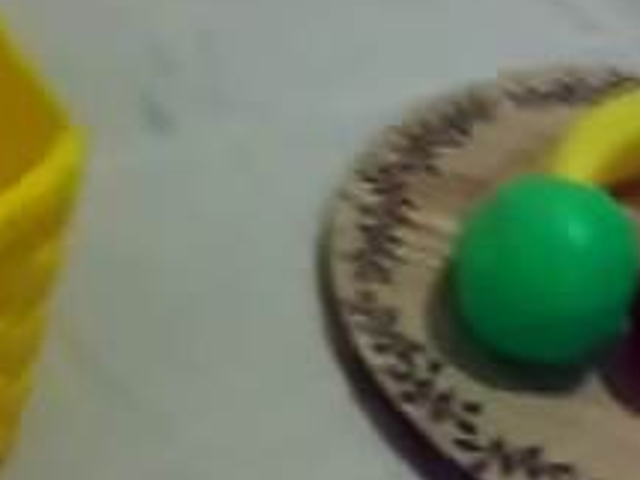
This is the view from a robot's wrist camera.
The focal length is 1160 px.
The surface at (236, 171) lies at a distance from the surface at (400, 96) of about 4.3 in.
The surface at (251, 108) is at a depth of 22.1 in.
In this photo, of the surface at (382, 344) and the surface at (308, 4), the more distant one is the surface at (308, 4).
